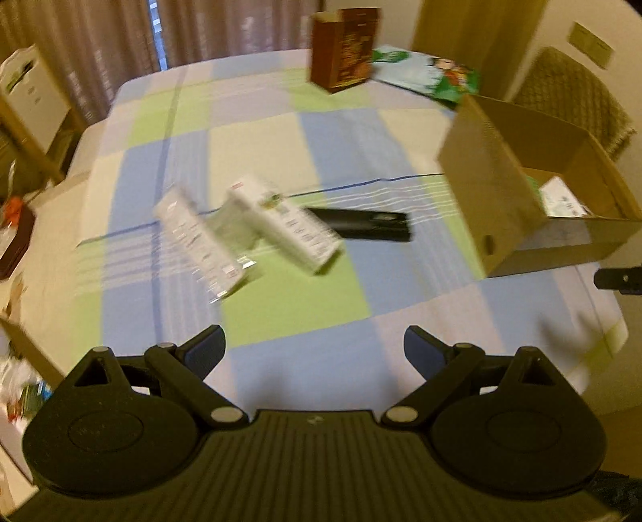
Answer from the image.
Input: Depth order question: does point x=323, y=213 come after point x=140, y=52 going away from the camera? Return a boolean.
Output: False
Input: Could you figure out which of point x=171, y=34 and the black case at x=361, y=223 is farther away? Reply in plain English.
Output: Point x=171, y=34 is further.
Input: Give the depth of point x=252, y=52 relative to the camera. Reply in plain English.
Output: Depth: 1.241m.
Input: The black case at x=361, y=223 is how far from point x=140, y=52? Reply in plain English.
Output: It's about 1.456m.
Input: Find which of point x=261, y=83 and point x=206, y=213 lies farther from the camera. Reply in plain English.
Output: Point x=261, y=83, I'd say.
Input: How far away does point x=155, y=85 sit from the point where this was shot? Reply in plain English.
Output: Around 0.485m.
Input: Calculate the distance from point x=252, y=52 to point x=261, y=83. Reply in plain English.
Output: I get 1.059m.
